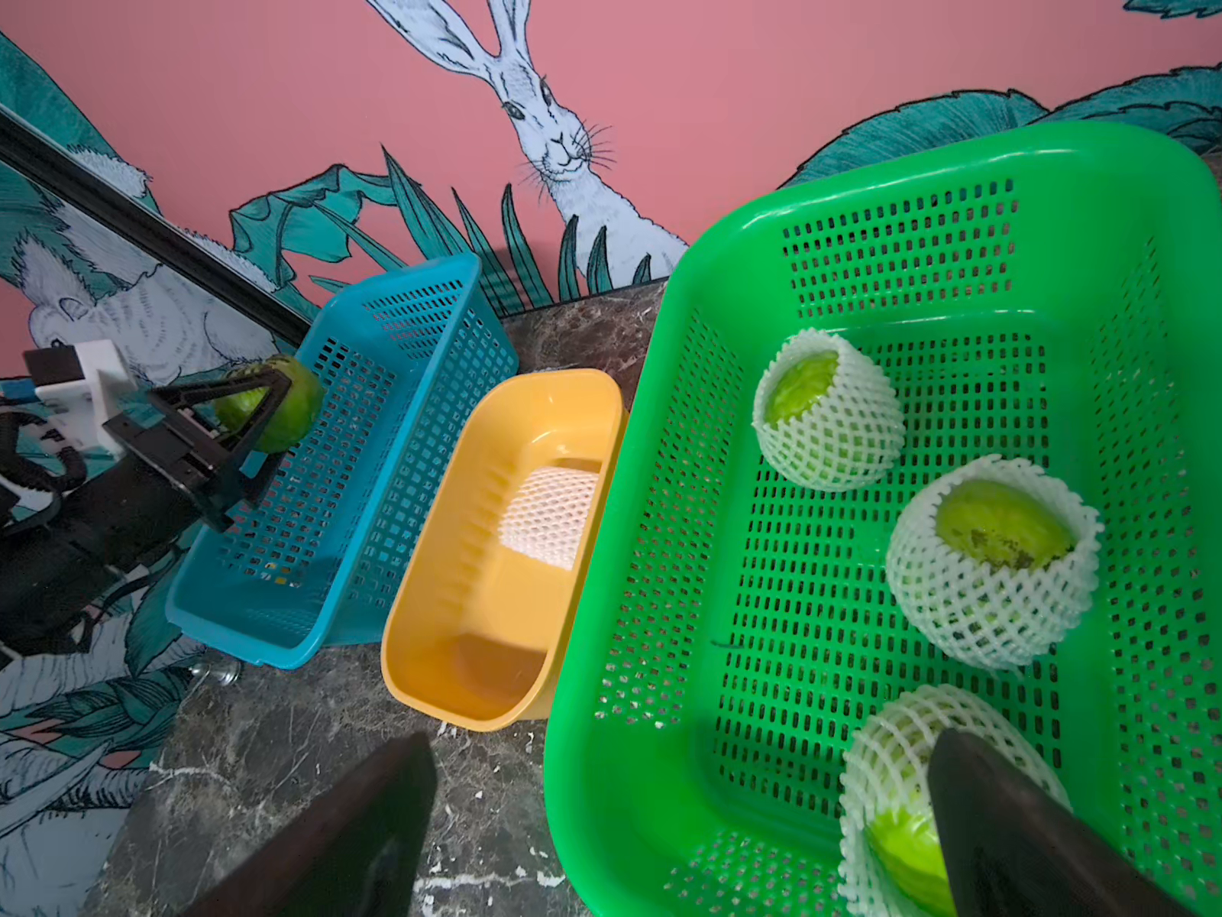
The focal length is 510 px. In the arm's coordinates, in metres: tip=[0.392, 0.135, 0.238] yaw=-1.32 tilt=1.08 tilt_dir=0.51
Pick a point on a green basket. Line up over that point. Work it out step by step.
Green basket: pixel (1215, 493)
Where the gripper would land: (859, 800)
Gap right in the image ~ 0.147 m
Gap up in the image ~ 0.082 m
Image right, in the arm's axes = (cos(yaw), sin(yaw)) = (cos(-1.32), sin(-1.32)) = (0.248, -0.969)
Image up, in the arm's axes = (-sin(yaw), cos(yaw)) = (0.969, 0.248)
Move = gap right * image right + gap up * image up = 0.147 * (0.248, -0.969) + 0.082 * (0.969, 0.248) = (0.116, -0.122) m
New position = tip + move = (0.392, 0.135) + (0.116, -0.122) = (0.508, 0.013) m
Length of the move = sqrt(0.116**2 + (-0.122)**2) = 0.168 m
Lined up to begin with (within 0.02 m)? 0.168 >= 0.02, so no
